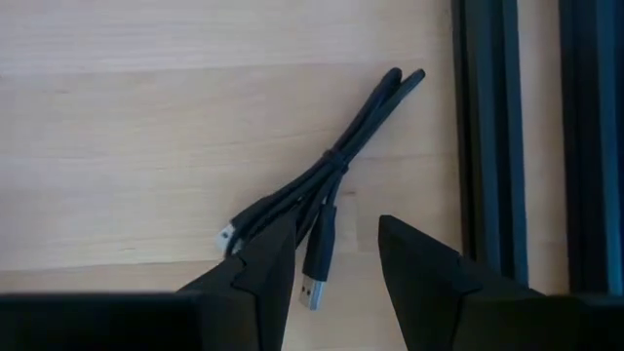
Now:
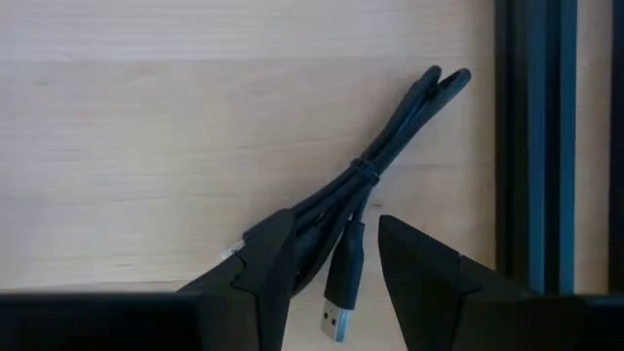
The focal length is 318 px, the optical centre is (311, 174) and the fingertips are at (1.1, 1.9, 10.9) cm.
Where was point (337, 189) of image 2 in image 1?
[312, 177]
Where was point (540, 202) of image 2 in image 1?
[495, 187]
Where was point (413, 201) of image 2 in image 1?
[383, 188]
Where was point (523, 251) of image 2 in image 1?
[482, 232]
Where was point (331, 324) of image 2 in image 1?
[307, 295]
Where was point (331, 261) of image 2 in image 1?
[309, 240]
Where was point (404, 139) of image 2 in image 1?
[369, 132]
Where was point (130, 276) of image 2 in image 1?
[129, 258]
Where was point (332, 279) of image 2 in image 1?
[309, 256]
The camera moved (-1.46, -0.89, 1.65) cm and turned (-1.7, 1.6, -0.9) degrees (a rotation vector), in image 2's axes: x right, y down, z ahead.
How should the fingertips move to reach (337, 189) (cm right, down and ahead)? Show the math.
Same point in image 1: (312, 177)
Lens distortion: small
Without the rotation = (312, 177) rotated by (1.7, -1.6, 0.9) degrees = (303, 168)
Disparity in x = 303 − 337 = -34 px
Pixels from centre = 303 − 311 = -8 px
Depth = (focal length × move right − pixels from centre × move ahead) ÷ disparity = (318 × (-1.46) − (-8) × 1.65) ÷ (-34) = (-464.28 − (-13.2)) ÷ (-34) = -451.08 ÷ (-34) = 13.3 cm
Right of the camera = (x − centre x) × depth ÷ focal length = (337 − 311) × 13.3 ÷ 318 = 1.1 cm
Down from the camera = (y − centre y) × depth ÷ focal length = (189 − 174) × 13.3 ÷ 318 = 0.6 cm
From the fingertips = (right, down, depth) − fingertips = (1.1, 0.6, 13.3) − (1.1, 1.9, 10.9) = (0.0, -1.3, 2.4) cm
Is that point where the fingertips would close? no
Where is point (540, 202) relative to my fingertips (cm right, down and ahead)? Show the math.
Same point in image 1: (495, 187)
Lens distortion: small
Without the rotation = (495, 187) rotated by (1.7, -1.6, 0.9) degrees = (483, 180)
Disparity in x = 483 − 540 = -57 px
Pixels from centre = 483 − 311 = 172 px
Depth = (focal length × move right − pixels from centre × move ahead) ÷ disparity = (318 × (-1.46) − 172 × 1.65) ÷ (-57) = (-464.28 − 283.8) ÷ (-57) = -748.08 ÷ (-57) = 13.1 cm
Right of the camera ≈ 9.6 cm
Down from the camera ≈ 1.1 cm
From the fingertips = (right, down, depth) − fingertips = (9.6, 1.1, 13.1) − (1.1, 1.9, 10.9) = (8.5, -0.8, 2.2) cm
Is that point where the fingertips would close? no
